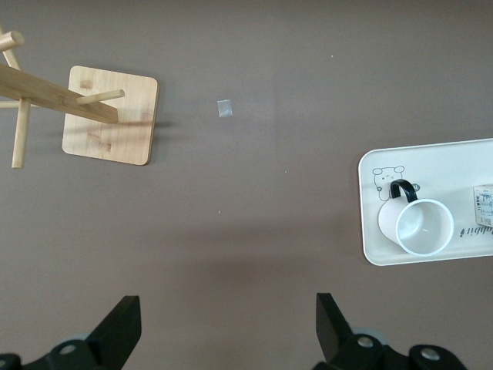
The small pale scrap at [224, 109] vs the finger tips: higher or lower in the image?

higher

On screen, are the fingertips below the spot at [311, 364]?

no

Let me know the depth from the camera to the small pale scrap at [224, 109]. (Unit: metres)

0.547 metres

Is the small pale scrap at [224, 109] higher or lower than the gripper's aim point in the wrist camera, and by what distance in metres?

0.172 metres up

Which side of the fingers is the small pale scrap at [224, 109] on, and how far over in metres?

0.035 metres left

